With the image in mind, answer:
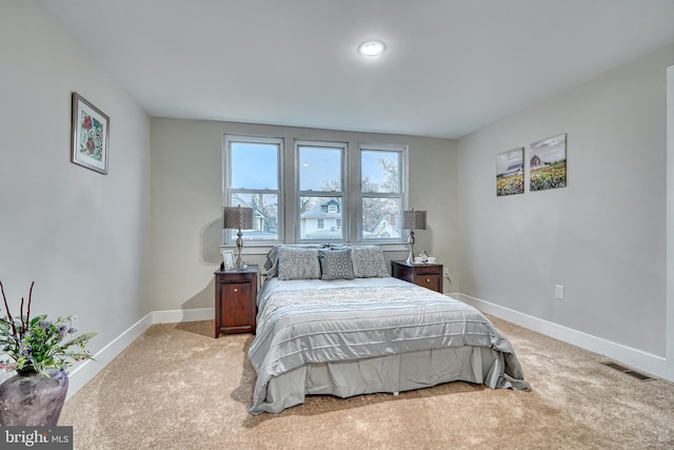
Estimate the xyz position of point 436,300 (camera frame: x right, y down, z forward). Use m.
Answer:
(0.77, 0.59, 2.47)

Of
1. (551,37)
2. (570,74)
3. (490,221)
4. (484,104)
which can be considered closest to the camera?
(551,37)

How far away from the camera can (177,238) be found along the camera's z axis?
3934mm

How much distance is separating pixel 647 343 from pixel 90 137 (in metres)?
4.64

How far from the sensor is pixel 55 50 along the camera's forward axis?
6.84ft

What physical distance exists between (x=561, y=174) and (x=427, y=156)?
1861 mm

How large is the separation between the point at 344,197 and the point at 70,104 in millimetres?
3026

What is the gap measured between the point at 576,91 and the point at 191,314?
4829 mm

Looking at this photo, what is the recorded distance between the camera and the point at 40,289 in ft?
6.37

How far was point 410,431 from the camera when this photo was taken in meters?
1.79

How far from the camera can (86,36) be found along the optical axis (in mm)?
2256

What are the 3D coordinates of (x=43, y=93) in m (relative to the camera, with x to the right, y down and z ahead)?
(-1.82, -0.81, 1.98)

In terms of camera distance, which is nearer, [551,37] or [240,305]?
[551,37]

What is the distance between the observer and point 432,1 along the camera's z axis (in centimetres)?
191

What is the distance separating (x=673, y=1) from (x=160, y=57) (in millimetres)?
3467

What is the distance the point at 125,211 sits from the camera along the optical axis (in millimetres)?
3164

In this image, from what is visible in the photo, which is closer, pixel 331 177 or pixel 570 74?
pixel 570 74

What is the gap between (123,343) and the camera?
3.03m

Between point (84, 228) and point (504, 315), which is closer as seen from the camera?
point (84, 228)

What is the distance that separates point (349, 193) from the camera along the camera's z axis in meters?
4.47

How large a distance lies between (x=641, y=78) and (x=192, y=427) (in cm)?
410

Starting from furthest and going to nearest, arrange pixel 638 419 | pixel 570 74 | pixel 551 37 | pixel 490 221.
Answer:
pixel 490 221
pixel 570 74
pixel 551 37
pixel 638 419

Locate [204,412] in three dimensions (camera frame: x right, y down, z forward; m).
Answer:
(-0.82, 1.17, 2.00)
